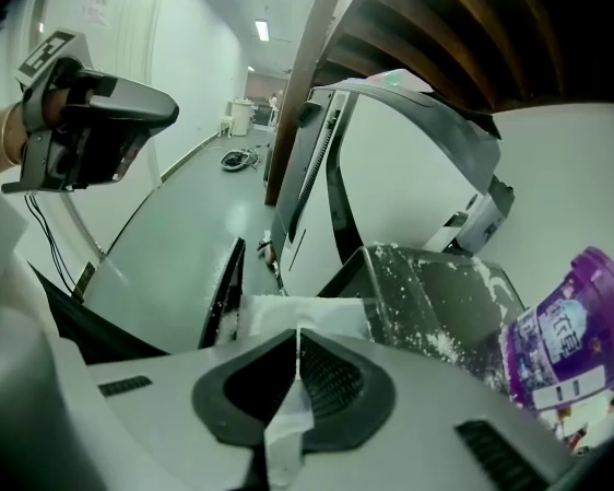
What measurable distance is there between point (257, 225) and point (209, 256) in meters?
0.480

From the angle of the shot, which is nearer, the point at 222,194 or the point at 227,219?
the point at 227,219

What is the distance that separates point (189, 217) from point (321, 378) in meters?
1.607

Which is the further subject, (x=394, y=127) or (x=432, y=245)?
(x=432, y=245)

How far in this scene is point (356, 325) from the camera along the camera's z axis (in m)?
0.143

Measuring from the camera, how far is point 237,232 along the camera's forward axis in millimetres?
1267

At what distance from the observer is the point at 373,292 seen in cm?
12.8

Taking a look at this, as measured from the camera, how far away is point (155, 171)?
1.267 metres

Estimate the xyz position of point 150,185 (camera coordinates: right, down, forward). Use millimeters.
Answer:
(-1676, -657, 1280)

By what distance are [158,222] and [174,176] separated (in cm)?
91.3

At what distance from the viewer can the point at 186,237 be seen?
3.612 feet

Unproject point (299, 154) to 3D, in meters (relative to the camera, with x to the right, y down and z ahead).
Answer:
(-0.024, -0.344, 0.577)

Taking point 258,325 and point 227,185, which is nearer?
point 258,325

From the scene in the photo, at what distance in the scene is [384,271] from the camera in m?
0.139

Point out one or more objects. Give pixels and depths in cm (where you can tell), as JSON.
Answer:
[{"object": "drawer", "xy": [308, 312], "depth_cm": 14.0}, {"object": "tub", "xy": [567, 338]}, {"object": "thin white scoop handle", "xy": [280, 435]}]

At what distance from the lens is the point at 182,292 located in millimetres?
829

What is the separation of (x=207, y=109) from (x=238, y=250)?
3489 mm

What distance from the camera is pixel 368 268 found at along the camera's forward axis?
142 millimetres
